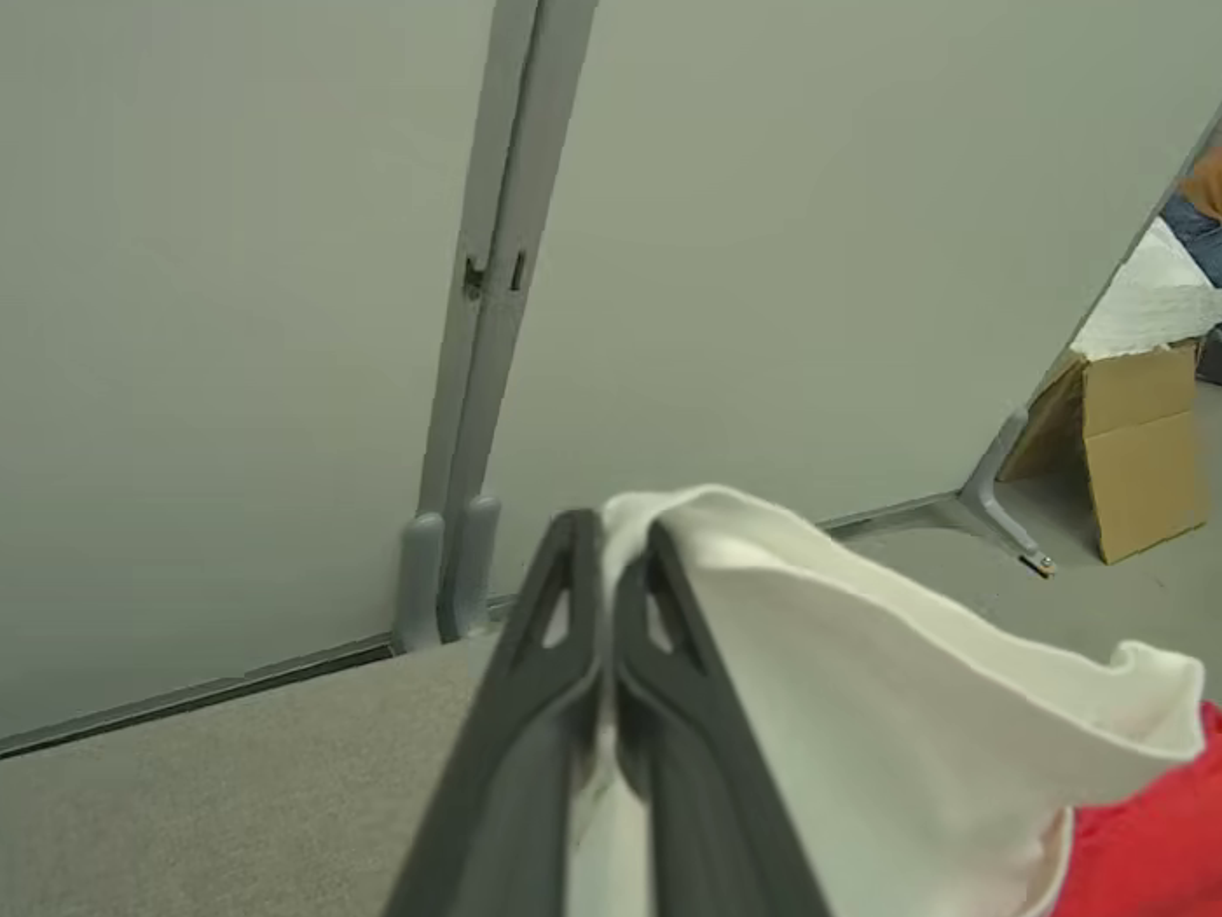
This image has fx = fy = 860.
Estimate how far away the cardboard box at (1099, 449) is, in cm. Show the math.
Real span: about 29.3 cm
Edge pixels: (1091, 359), (1110, 563)
Apparent span = sqrt((1110 - 1091)^2 + (563 - 359)^2) = 205 px
Depth = focal length * real span / apparent span = 860 * 29.3 / 205 = 122.9 cm
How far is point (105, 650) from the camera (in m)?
0.605
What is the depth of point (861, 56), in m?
0.593
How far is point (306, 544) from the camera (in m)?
0.636
